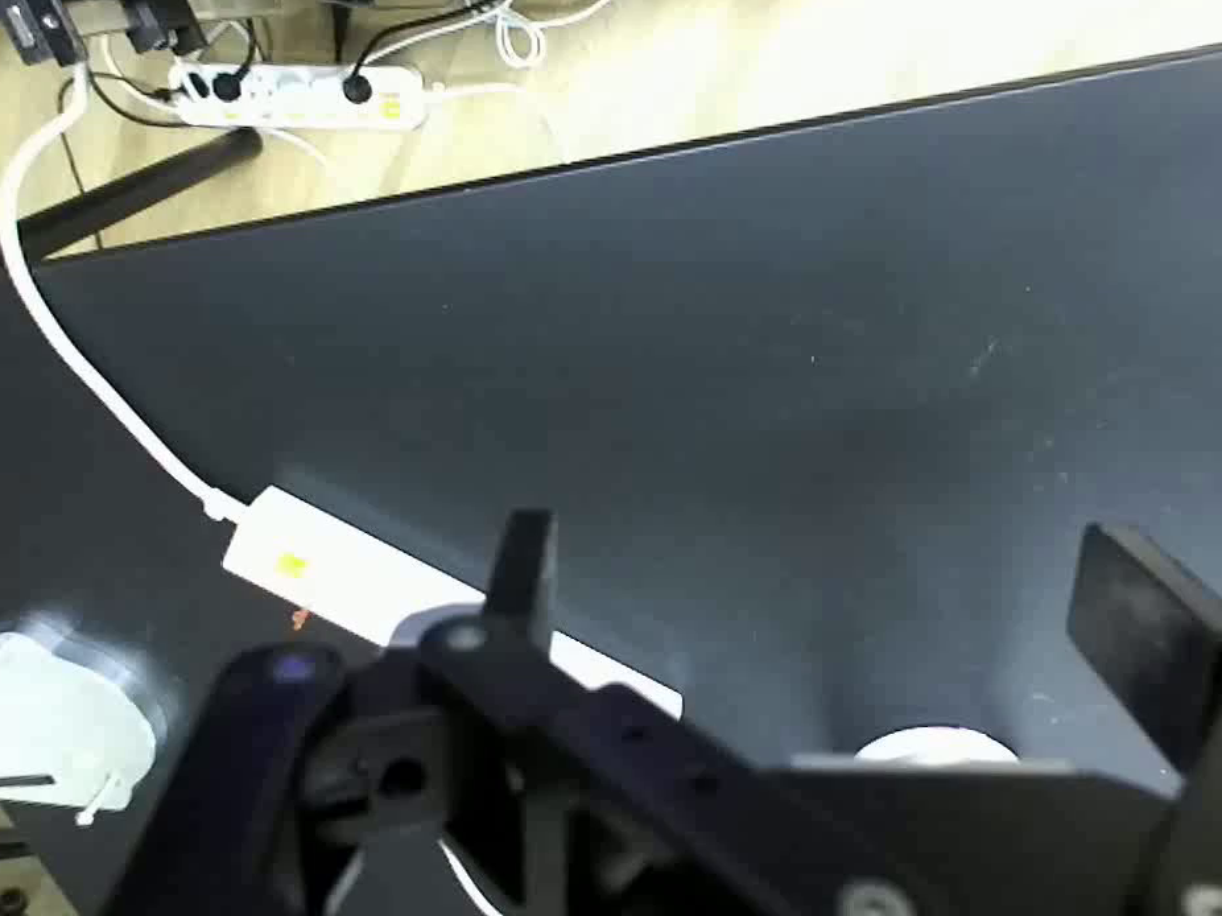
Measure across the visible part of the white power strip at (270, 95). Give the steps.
Physical size ≈ 32.0 cm
Edges: (177, 94), (425, 99)
Size in the image = √((425 − 177)² + (99 − 94)²) = 248 px
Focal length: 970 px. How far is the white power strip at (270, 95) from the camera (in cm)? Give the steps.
Depth = focal length × physical size / size in the image = 970 × 32.0 / 248 = 125.2 cm
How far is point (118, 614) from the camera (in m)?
0.722
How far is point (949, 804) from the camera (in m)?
0.092
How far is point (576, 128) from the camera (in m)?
1.283
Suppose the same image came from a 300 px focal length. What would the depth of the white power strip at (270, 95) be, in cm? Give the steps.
Depth = focal length × physical size / size in the image = 300 × 32.0 / 248 = 38.7 cm
